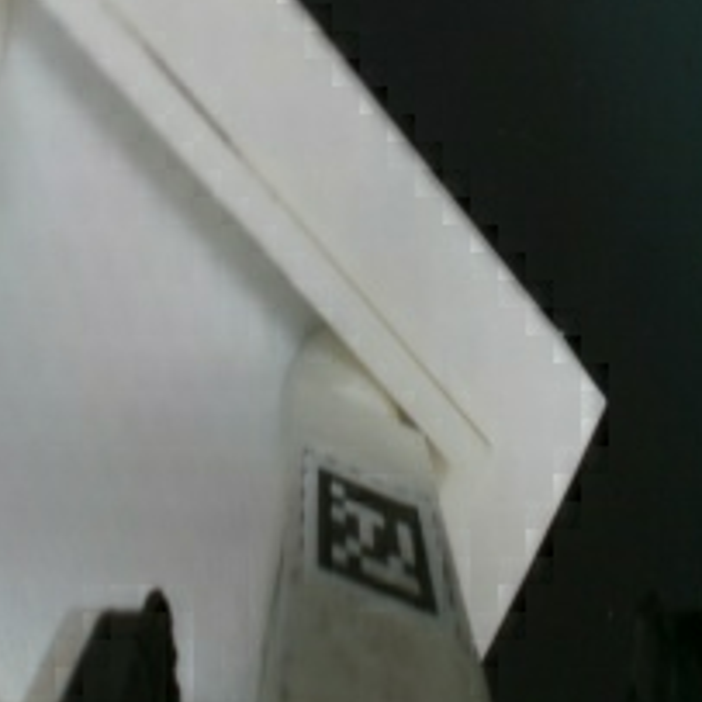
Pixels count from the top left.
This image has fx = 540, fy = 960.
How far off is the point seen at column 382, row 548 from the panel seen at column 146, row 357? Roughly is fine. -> Straight line: 9 cm.
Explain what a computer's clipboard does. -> It temporarily holds copied or cut data so that it can be pasted elsewhere.
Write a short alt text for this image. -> Marker-tagged object beside a white panel edge
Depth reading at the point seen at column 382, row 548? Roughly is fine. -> Roughly 9 cm.
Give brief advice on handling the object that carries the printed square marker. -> Avoid covering or scratching the marker
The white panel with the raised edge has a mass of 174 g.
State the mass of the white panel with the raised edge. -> The white panel with the raised edge has a mass of 174 g.
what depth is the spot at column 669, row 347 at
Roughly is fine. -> Approximately 16 cm.
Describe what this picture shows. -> A pale, rounded object with a black-and-white square marker on it sits against the raised edge of a white panel, with a dark background to the right.
